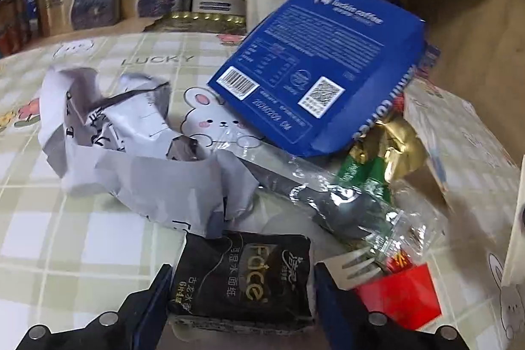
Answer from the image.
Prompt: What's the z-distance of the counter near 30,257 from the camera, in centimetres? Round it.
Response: 12cm

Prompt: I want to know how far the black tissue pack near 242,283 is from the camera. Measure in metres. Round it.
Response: 0.11m

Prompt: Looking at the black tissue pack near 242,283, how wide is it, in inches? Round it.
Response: 2in

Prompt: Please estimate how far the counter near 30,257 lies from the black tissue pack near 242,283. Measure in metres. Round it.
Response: 0.13m

